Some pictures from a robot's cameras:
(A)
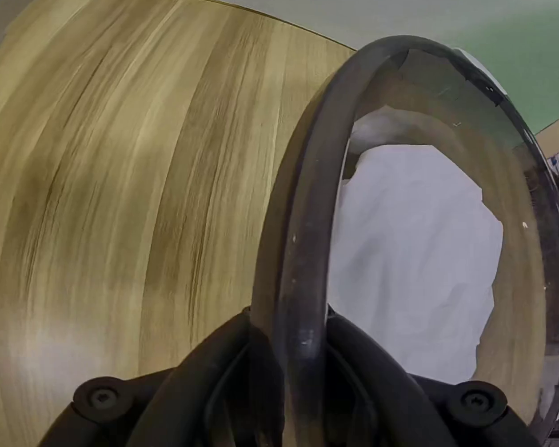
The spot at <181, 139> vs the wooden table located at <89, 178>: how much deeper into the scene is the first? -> Around 3.6 cm deeper.
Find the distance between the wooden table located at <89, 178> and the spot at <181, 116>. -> Close to 10.3 cm.
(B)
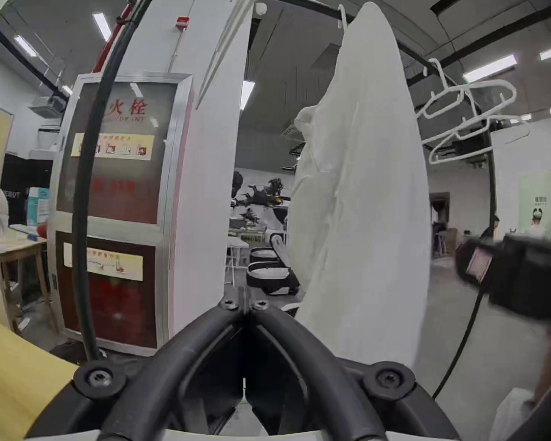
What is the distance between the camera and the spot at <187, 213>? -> 104.4 cm or so.
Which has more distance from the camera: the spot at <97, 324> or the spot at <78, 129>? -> The spot at <97, 324> is the more distant one.
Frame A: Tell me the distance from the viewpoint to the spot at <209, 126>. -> The camera is 22.2 cm from the spot at <209, 126>.
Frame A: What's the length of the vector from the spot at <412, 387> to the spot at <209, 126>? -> Around 24.0 cm, point to point.
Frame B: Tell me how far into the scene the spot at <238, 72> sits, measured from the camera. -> The camera is 110.9 cm from the spot at <238, 72>.
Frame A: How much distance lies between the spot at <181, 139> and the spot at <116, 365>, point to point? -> I get 20.0 cm.
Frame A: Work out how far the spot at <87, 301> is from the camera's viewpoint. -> Around 15.6 cm.
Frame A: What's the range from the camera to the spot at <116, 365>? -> I'd estimate 15.2 cm.
